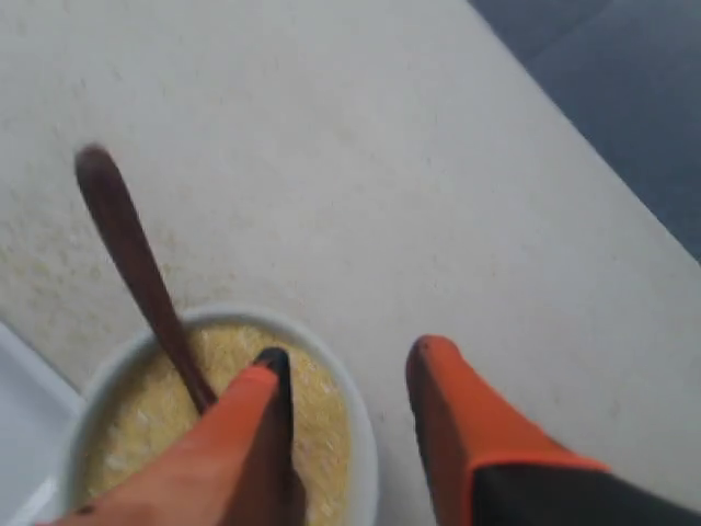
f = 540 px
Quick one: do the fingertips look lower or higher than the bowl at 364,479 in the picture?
In the picture, the fingertips appear higher than the bowl at 364,479.
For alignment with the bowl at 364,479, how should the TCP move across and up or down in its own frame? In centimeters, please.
Shift 0.6cm to the right and 10.9cm down.
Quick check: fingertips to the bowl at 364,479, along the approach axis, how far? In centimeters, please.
8.6cm from the fingertips.
